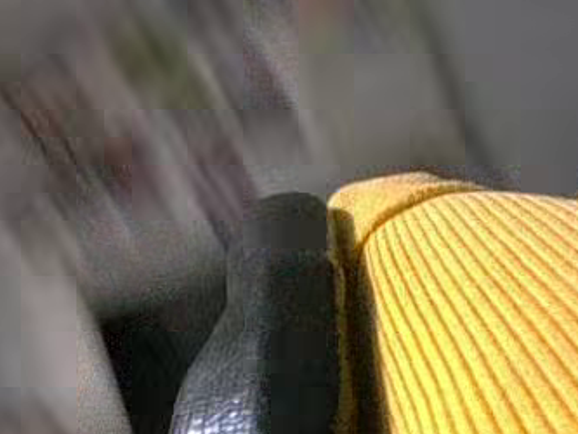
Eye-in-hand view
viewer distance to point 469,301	6 centimetres
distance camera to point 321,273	7 centimetres
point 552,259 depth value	6 centimetres
